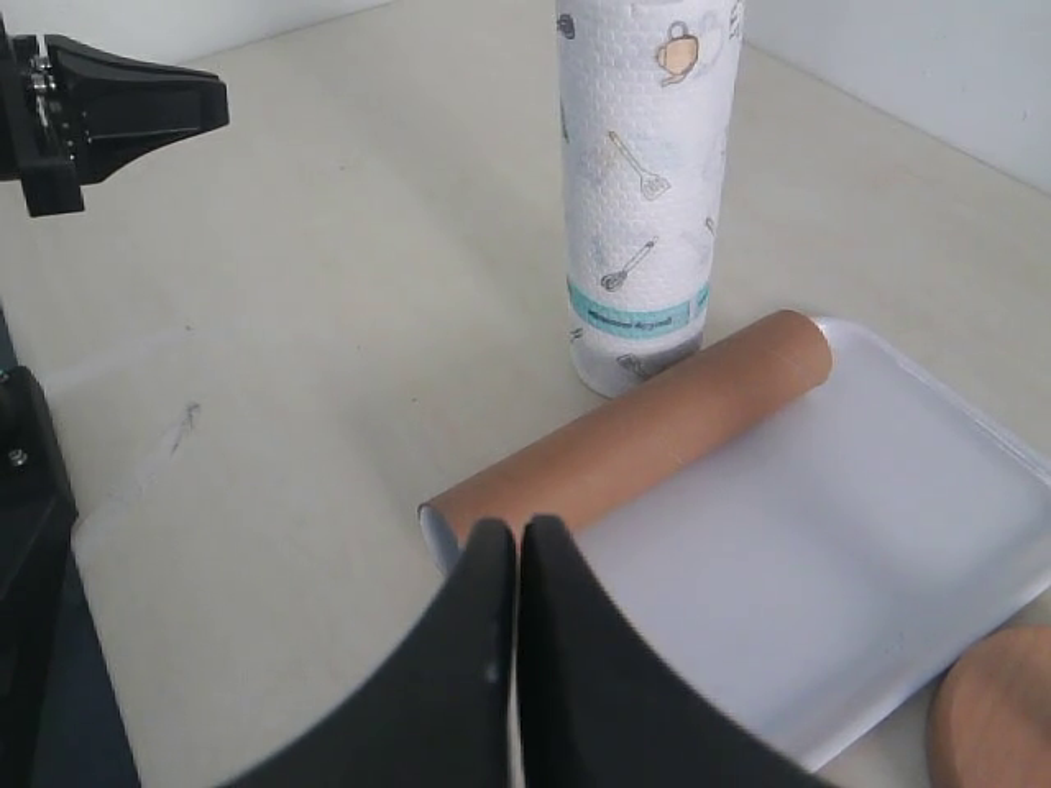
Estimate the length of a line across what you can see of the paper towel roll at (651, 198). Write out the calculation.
Real span ≈ 7.8 cm
Opposite edges: (564, 198), (720, 198)
Span in the image = 720 − 564 = 156 px
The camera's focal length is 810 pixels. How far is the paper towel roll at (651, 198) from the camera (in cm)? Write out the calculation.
Depth = focal length × real span ÷ span in the image = 810 × 7.8 ÷ 156 = 40.5 cm
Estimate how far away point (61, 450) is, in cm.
48.8
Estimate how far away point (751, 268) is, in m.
0.58
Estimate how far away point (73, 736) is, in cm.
38.0
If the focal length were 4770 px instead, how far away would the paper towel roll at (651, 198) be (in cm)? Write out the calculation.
Depth = focal length × real span ÷ span in the image = 4770 × 7.8 ÷ 156 = 238.5 cm
